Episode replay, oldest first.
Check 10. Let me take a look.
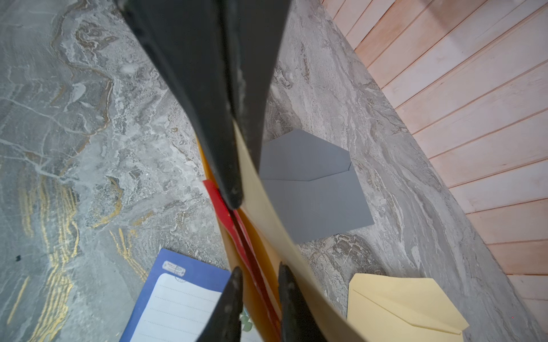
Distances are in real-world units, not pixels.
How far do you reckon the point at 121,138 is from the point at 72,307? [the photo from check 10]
About 167 mm
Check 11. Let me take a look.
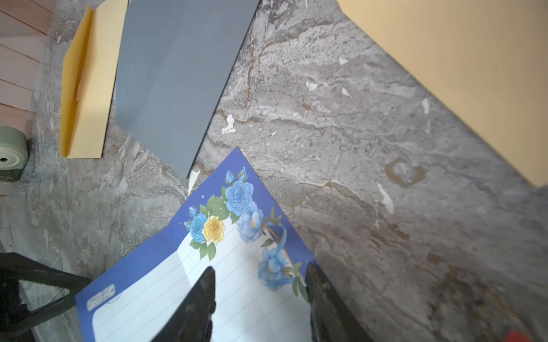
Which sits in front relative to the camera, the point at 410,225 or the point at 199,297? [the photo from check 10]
The point at 199,297
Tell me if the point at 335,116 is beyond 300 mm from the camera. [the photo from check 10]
Yes
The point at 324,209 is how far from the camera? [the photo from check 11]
About 100 mm
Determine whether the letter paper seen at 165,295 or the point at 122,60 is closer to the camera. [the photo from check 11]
The letter paper seen at 165,295
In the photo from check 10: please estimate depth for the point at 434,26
About 423 mm
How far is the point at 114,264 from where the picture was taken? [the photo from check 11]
About 184 mm
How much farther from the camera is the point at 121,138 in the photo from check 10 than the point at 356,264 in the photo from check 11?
150 mm
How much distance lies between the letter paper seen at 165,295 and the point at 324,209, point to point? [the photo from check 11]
About 134 mm
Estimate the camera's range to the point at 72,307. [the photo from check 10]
About 171 mm
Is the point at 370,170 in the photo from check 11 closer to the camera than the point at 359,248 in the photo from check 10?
Yes
